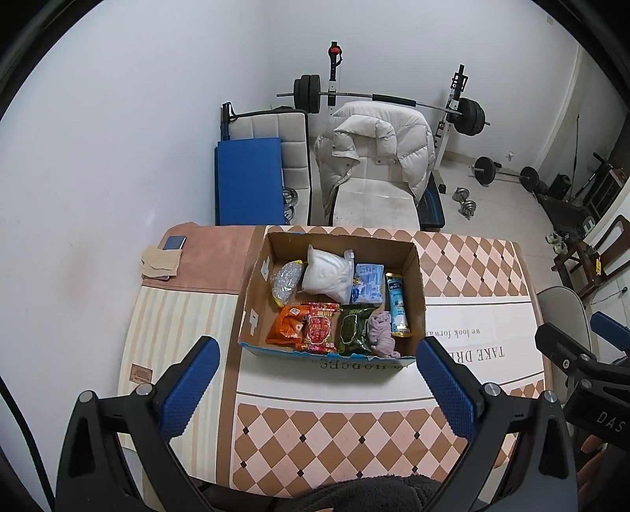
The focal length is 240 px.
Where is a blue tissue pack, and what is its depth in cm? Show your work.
Position in the image: (367, 286)
Edges: (352, 283), (383, 284)
Apparent span = √((383 − 352)² + (284 − 283)²) = 31 px
True span ≈ 7.0 cm
Depth = focal length × true span ÷ apparent span = 240 × 7.0 ÷ 31 = 54.2 cm
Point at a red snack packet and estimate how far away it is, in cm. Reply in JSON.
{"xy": [320, 327], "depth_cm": 47.1}
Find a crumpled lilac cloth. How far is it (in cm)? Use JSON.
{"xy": [382, 332], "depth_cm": 45.3}
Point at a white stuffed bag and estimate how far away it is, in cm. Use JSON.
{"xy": [327, 271], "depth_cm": 49.9}
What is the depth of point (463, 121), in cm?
136.7
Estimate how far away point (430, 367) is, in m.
0.094
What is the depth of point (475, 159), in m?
2.004
